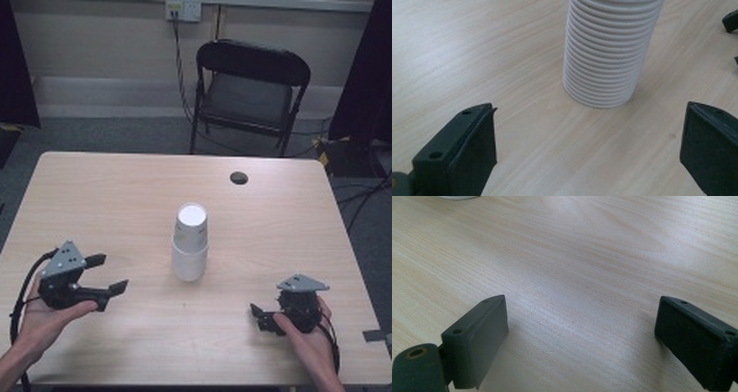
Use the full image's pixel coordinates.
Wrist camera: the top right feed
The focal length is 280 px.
The distance between the camera and the spot at pixel (397, 29) comes out to thirty-three centimetres.
Of the spot at pixel (684, 153) and the spot at pixel (412, 139), the camera is farther from the spot at pixel (412, 139).
The cups seen at (615, 30) are at a depth of twenty centimetres.
